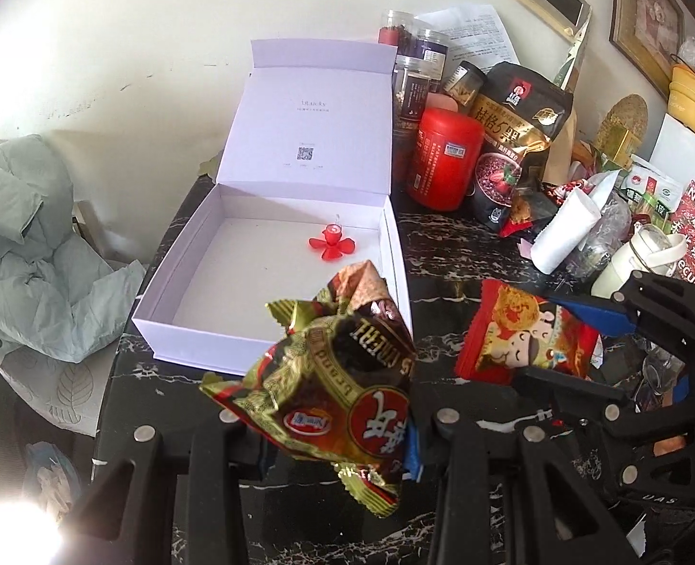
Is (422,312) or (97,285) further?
(97,285)

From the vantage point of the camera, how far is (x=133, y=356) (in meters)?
0.224

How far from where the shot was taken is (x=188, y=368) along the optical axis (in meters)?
0.230

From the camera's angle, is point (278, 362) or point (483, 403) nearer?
point (278, 362)

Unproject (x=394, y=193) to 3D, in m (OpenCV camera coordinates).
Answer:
(0.081, -0.152, 0.481)

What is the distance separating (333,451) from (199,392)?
0.203 metres

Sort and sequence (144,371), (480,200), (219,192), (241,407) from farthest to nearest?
(480,200), (219,192), (144,371), (241,407)

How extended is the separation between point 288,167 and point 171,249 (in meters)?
0.181

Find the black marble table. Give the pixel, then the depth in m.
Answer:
(435, 241), 0.402 m

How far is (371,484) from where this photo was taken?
0.270ft

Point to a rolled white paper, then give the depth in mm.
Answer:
(564,227), 330 mm

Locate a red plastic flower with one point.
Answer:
(330,244)

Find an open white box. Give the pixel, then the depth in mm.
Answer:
[167, 280], 244 mm

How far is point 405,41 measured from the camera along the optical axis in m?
0.385

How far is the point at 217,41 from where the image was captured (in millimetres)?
380

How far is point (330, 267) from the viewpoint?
335mm

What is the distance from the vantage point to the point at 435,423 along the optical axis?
7.7 cm

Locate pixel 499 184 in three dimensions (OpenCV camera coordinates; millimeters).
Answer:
(240, -154, 402)

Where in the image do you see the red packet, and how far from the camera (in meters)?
(527, 340), 0.108 meters

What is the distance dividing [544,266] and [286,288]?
1.242 ft

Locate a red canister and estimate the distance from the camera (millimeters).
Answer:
(442, 158), 389 millimeters

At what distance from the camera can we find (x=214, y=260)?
1.052ft

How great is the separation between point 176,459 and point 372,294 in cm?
7.3
